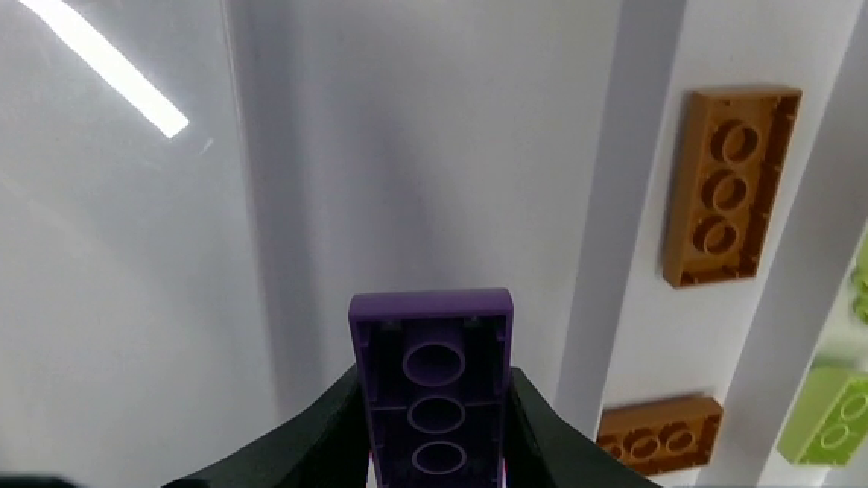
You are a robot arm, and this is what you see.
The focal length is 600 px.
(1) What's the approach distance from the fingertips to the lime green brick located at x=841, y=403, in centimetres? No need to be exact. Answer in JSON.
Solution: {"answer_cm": 4}
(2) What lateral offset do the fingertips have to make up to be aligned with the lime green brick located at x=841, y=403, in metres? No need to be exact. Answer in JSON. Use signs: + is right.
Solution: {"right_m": 0.16}
